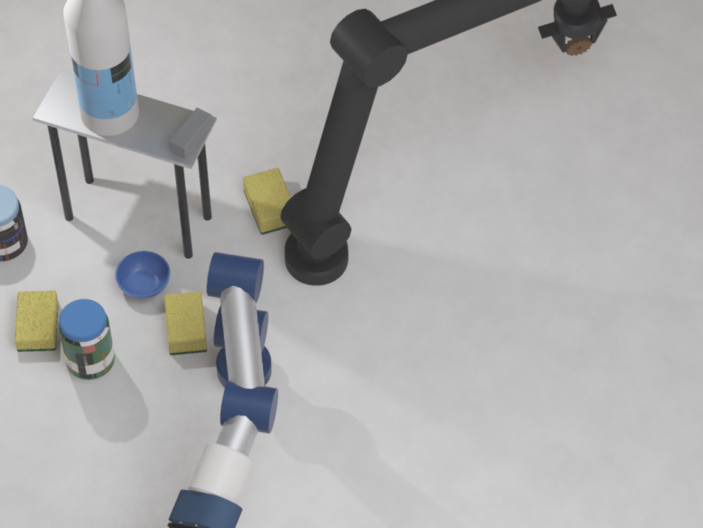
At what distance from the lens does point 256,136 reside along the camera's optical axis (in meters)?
3.497

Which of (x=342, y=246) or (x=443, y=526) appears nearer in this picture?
(x=443, y=526)

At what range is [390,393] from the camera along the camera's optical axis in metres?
3.224

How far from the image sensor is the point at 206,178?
3310 millimetres

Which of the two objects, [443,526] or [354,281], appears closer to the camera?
[443,526]

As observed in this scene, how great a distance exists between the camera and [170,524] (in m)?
2.933

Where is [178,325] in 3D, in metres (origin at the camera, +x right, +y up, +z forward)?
(-0.265, -0.095, 3.246)

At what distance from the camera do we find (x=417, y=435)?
3.183 metres

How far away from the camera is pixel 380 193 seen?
3433 millimetres

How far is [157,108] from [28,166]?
1.178 feet

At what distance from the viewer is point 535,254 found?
3367 mm

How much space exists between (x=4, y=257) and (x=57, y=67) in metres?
0.401

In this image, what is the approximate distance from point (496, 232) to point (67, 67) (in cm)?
78.8

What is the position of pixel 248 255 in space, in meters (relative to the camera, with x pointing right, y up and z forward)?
(-0.163, 0.013, 3.365)

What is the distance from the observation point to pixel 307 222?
3.237 metres

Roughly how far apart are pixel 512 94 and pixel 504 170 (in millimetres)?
160

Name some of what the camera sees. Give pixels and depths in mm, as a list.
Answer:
- gear (578, 46): 3377 mm
- bowl (142, 274): 3339 mm
